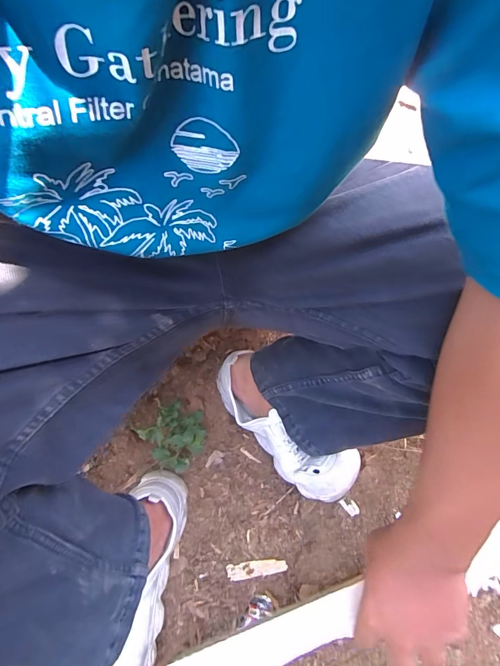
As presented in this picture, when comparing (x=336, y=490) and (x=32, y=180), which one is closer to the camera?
(x=32, y=180)

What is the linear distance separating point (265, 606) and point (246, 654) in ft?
0.421

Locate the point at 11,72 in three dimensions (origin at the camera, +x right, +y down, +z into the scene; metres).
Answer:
(-0.100, -0.109, 0.151)

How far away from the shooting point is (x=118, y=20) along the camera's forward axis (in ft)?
0.473

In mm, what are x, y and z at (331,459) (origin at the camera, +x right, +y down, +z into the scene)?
(109, 170, 485)

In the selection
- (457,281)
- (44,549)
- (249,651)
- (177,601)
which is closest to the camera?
(457,281)

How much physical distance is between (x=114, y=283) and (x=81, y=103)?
0.134 metres

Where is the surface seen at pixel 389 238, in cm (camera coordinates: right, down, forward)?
(11.2, -7.6, 29.0)

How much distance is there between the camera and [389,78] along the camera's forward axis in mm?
161

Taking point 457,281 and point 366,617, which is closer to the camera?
point 457,281

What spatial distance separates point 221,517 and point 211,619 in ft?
0.433

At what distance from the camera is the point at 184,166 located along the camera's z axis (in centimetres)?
21.8

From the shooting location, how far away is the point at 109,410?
11.99 inches

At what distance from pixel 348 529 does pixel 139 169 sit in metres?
0.485

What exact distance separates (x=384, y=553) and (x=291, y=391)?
190 mm

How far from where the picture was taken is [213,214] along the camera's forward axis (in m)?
0.246

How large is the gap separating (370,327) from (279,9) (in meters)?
0.223

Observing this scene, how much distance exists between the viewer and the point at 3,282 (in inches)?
9.99

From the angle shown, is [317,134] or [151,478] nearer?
[317,134]

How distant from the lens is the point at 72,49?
15.6 cm

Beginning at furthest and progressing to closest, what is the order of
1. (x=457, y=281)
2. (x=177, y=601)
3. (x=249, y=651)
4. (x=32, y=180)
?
1. (x=177, y=601)
2. (x=249, y=651)
3. (x=457, y=281)
4. (x=32, y=180)

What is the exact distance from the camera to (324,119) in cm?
18.9

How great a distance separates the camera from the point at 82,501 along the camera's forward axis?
36.0cm
